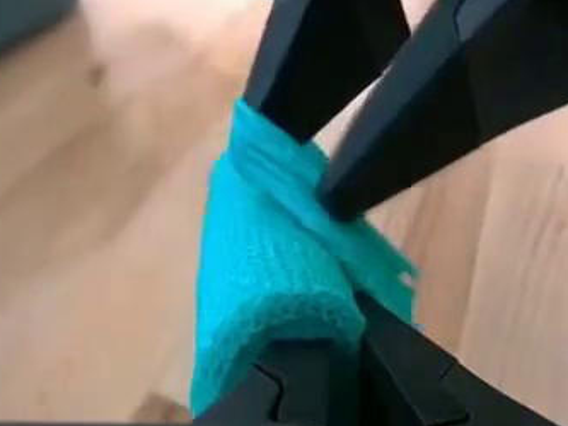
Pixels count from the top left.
<question>Checking: how far is the spot at pixel (558,12) from my camera right now? A rough figure will do.</question>
<answer>4 inches</answer>
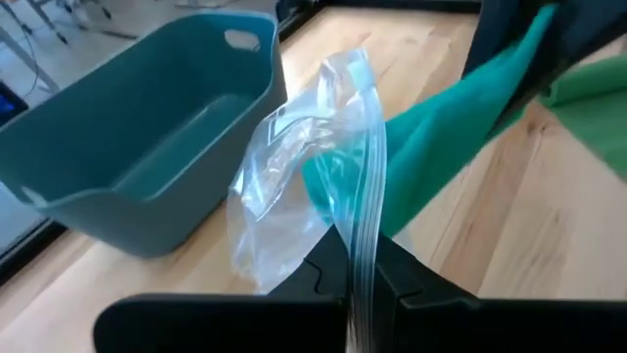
<question>Checking: how far is the spot at pixel (397,332) from my camera right now? A rough figure will do.</question>
<answer>2 inches</answer>
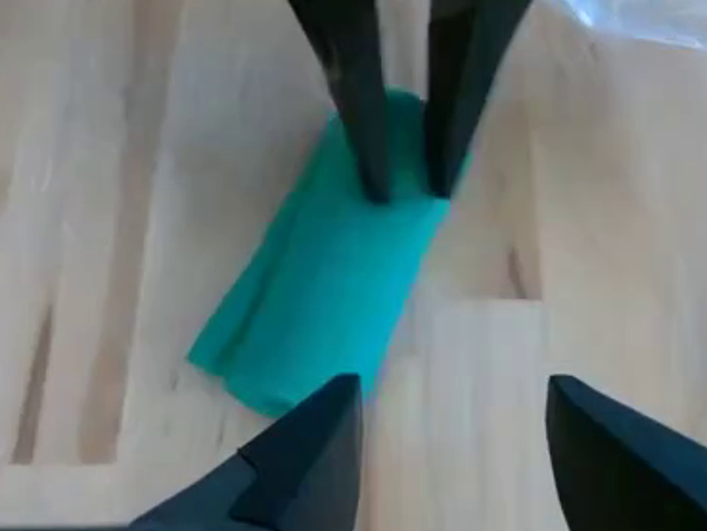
<question>Checking: how far is the spot at pixel (382,401) from my camera right now? A rough figure will do.</question>
<answer>7 inches</answer>
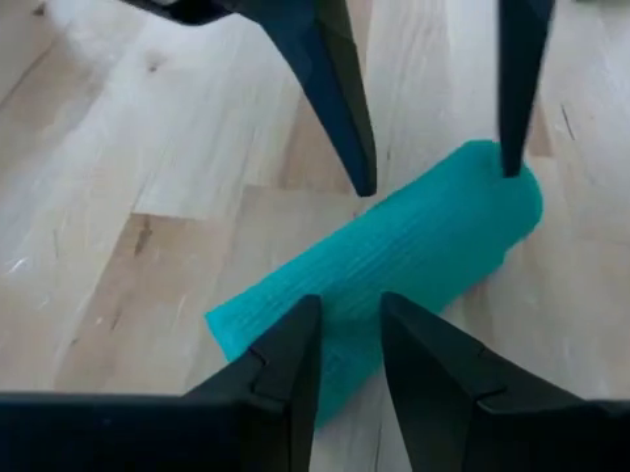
<question>Checking: how far is the spot at pixel (400,256) from my camera right now? A rough figure will do.</question>
<answer>5 inches</answer>
